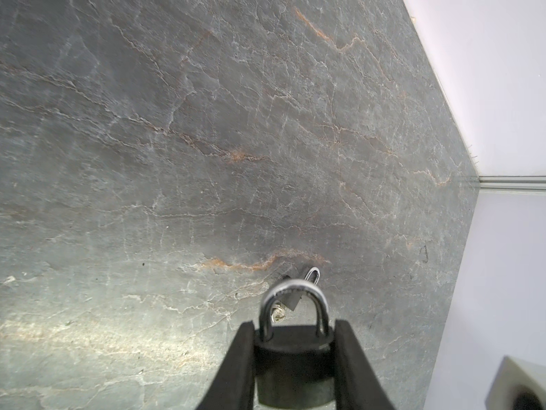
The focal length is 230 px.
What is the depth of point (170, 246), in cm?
20.1
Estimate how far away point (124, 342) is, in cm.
18.6
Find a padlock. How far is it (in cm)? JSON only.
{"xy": [293, 349], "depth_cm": 7.9}
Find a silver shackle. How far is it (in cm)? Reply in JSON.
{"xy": [293, 284], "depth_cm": 8.6}
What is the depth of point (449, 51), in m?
0.449
